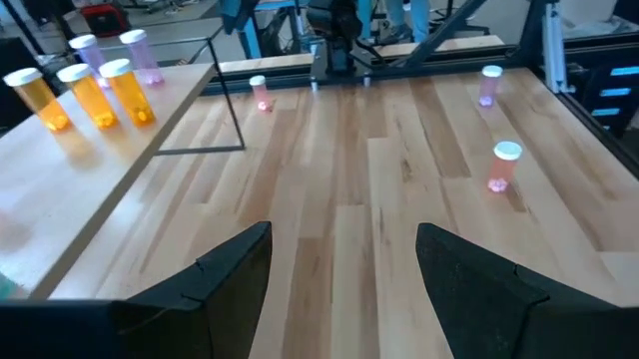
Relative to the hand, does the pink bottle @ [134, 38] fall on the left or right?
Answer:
left
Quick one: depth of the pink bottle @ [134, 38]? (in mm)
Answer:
376 mm
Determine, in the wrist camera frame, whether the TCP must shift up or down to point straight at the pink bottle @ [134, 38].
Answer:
up
